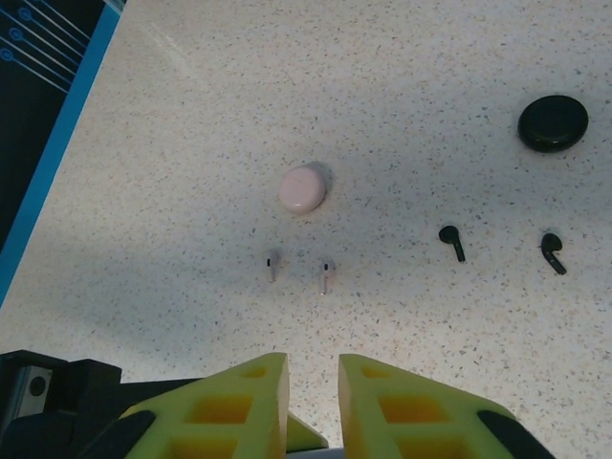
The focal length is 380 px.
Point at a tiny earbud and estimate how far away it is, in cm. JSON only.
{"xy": [551, 243], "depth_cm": 28.3}
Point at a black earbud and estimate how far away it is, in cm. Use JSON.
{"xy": [449, 233], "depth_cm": 31.7}
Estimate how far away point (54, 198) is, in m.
0.57
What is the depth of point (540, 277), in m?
0.29
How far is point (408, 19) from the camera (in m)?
0.41
